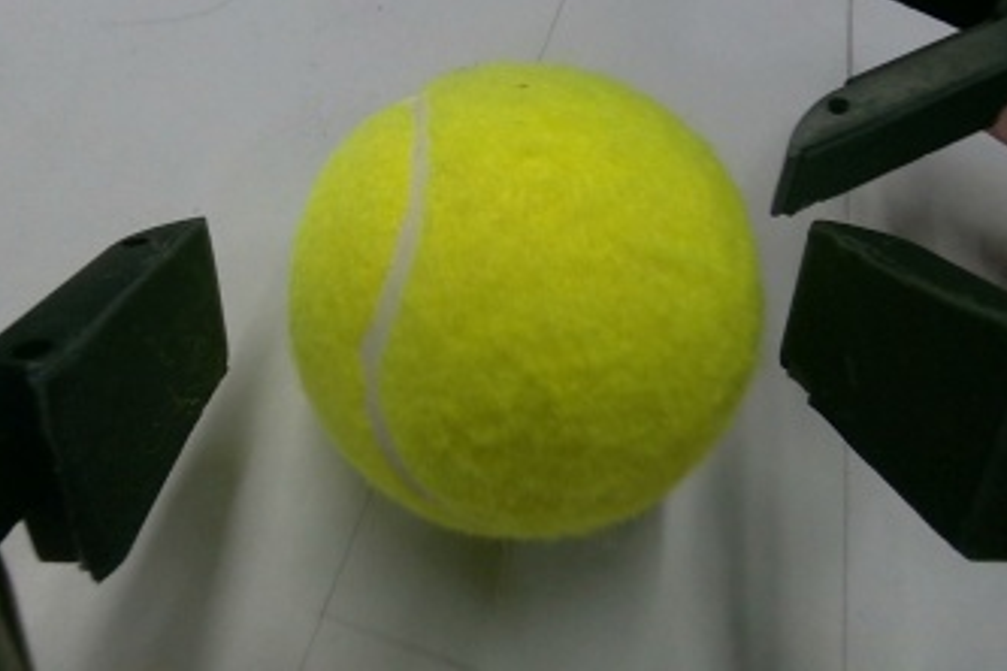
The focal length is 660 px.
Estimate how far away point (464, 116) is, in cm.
7.4
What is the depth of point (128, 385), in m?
0.07
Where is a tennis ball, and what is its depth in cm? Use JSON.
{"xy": [527, 282], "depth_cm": 6.7}
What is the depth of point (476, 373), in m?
0.07
